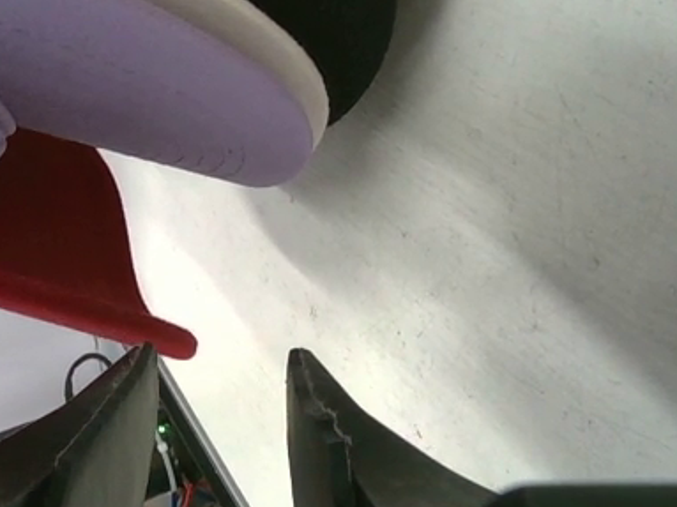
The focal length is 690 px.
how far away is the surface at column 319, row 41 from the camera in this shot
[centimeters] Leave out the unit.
14.4

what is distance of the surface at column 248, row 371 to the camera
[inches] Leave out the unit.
14.3

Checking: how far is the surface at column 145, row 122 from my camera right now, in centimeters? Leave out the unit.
12.7

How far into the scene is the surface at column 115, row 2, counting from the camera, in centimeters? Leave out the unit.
10.7

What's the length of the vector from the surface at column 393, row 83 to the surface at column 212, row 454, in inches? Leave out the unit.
14.3

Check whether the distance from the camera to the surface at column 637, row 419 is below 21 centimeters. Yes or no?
yes

